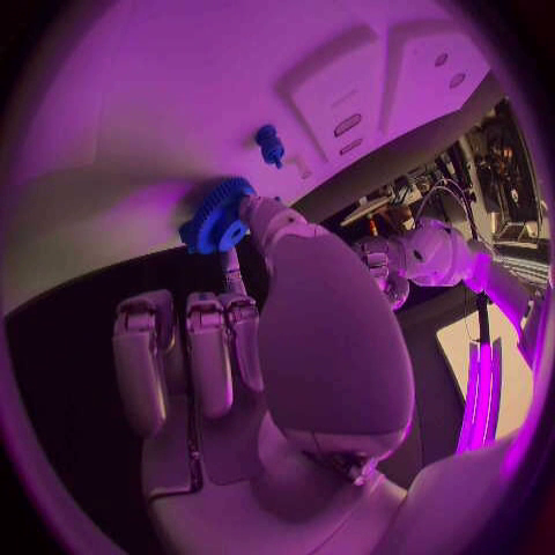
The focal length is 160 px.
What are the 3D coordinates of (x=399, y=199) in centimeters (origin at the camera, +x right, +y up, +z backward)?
(105.7, 52.2, -99.0)

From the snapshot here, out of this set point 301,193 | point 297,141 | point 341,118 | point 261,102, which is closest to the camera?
point 261,102

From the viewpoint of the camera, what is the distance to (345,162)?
161 mm

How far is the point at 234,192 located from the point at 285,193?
97 millimetres

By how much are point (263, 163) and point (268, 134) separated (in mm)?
31

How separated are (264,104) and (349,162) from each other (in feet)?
0.51

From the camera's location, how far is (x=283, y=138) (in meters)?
0.09

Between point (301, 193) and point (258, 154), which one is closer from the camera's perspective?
point (258, 154)

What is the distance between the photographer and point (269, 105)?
6.2cm

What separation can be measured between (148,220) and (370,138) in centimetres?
20.9

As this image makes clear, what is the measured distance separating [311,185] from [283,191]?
0.156ft

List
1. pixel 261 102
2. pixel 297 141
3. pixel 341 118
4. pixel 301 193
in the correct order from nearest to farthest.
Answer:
pixel 261 102 < pixel 341 118 < pixel 297 141 < pixel 301 193

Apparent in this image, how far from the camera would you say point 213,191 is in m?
0.11

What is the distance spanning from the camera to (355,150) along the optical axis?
136mm

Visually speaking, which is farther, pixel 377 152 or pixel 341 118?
pixel 377 152

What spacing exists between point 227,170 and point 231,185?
0.01 metres

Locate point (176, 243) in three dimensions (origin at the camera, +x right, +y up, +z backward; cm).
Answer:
(-10.6, 3.0, -15.1)

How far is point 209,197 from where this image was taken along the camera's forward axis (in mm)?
106

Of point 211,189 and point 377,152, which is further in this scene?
point 377,152

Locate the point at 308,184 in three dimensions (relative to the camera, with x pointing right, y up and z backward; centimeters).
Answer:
(4.6, 9.8, -18.9)

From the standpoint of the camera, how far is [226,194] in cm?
10.4

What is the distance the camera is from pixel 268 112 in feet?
0.22

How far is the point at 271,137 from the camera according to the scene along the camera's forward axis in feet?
0.26
